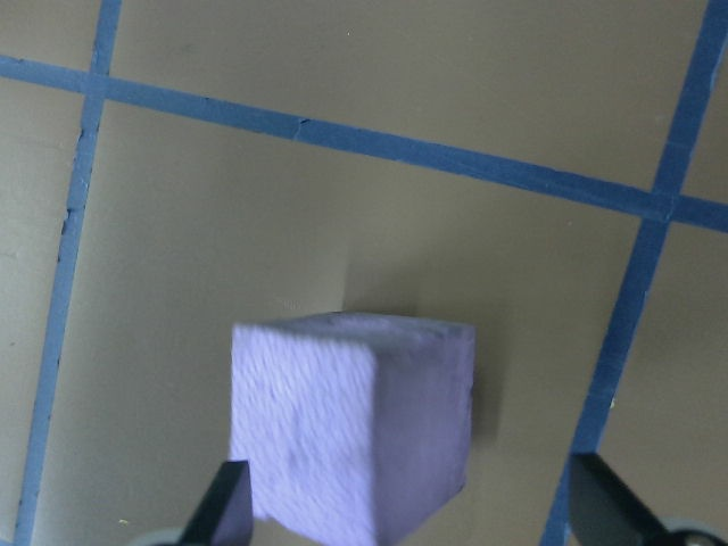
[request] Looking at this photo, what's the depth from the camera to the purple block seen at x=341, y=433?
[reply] 6.0 inches
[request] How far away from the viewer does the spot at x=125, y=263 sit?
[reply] 9.3 inches
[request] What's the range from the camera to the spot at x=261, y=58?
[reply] 8.5 inches
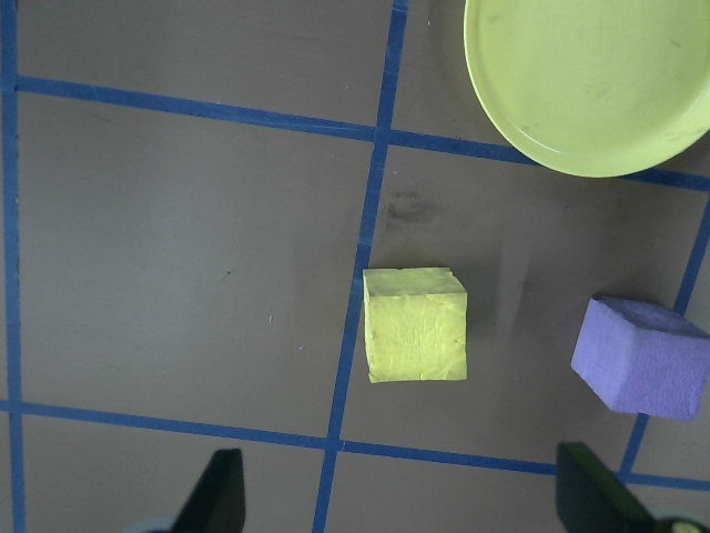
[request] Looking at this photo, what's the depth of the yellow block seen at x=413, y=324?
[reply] 12.5 inches
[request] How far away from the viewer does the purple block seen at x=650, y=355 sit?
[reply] 12.6 inches
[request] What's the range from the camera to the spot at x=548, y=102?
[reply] 13.2 inches
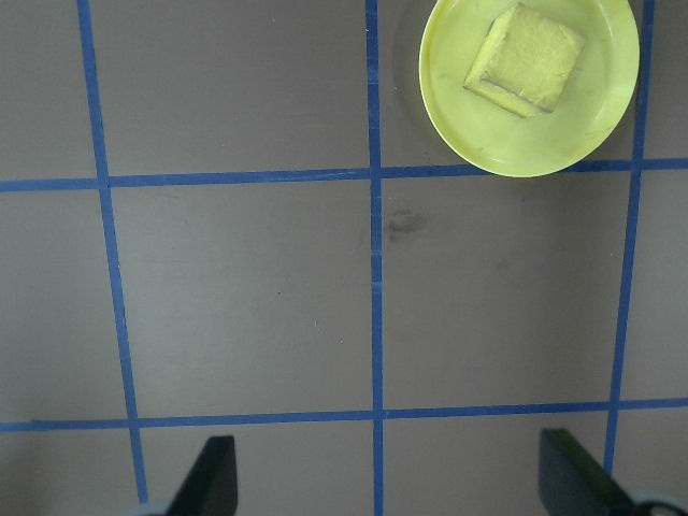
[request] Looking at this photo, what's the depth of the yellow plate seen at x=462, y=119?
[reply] 17.2 inches
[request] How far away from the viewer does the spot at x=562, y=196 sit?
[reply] 18.0 inches
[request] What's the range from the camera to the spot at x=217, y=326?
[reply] 18.9 inches
